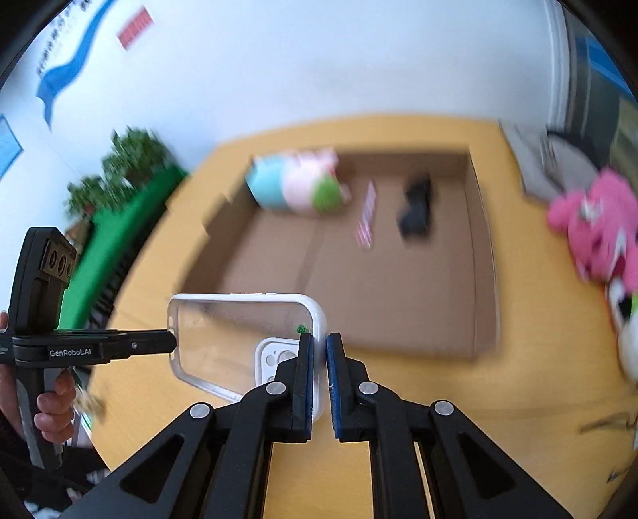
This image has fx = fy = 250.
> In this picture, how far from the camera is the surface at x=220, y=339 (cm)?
about 15.5 centimetres
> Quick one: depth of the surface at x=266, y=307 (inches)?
about 5.6 inches
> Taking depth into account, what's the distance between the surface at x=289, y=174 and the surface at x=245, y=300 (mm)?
about 335 millimetres
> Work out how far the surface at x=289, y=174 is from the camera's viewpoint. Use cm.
about 42.0 centimetres
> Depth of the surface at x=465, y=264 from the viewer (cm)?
about 32.4 centimetres
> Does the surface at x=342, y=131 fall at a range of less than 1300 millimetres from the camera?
yes
